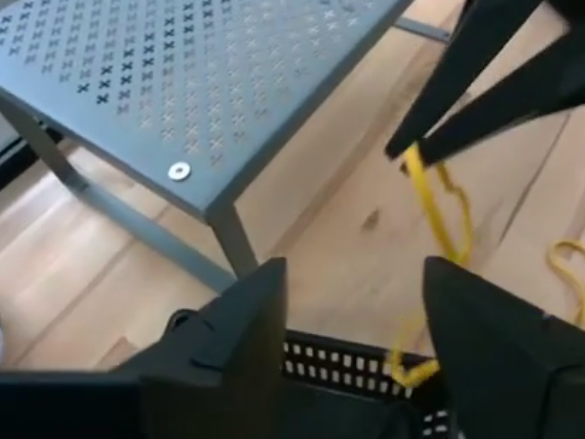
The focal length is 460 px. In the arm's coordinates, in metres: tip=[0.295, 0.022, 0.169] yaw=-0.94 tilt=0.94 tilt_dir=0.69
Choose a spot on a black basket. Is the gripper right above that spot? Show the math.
Black basket: at (345, 401)
Going straight down, the gripper lands at: (363, 405)
Offset right in the image ≈ -0.010 m
Offset up in the image ≈ 0.003 m
Image right, in the arm's axes = (cos(yaw), sin(yaw)) = (cos(-0.94), sin(-0.94)) = (0.590, -0.808)
Image up, in the arm's axes = (-sin(yaw), cos(yaw)) = (0.808, 0.590)
Move = offset right * image right + offset up * image up = -0.010 * (0.590, -0.808) + 0.003 * (0.808, 0.590) = (-0.003, 0.010) m
Goal = tip + move = (0.295, 0.022) + (-0.003, 0.010) = (0.292, 0.032) m
Distance to move = sqrt((-0.003)^2 + 0.010^2) = 0.010 m
Lined up (within 0.02 m)? 0.010 < 0.02, so yes
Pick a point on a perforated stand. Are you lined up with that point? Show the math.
Perforated stand: at (178, 49)
Going straight down, the gripper lands at: (363, 405)
Offset right in the image ≈ -0.090 m
Offset up in the image ≈ 0.158 m
Image right, in the arm's axes = (cos(yaw), sin(yaw)) = (cos(-0.94), sin(-0.94)) = (0.590, -0.808)
Image up, in the arm's axes = (-sin(yaw), cos(yaw)) = (0.808, 0.590)
Move = offset right * image right + offset up * image up = -0.090 * (0.590, -0.808) + 0.158 * (0.808, 0.590) = (0.075, 0.166) m
Goal = tip + move = (0.295, 0.022) + (0.075, 0.166) = (0.370, 0.188) m
Distance to move = sqrt(0.075^2 + 0.166^2) = 0.182 m
Lined up (within 0.02 m)? 0.182 >= 0.02, so no
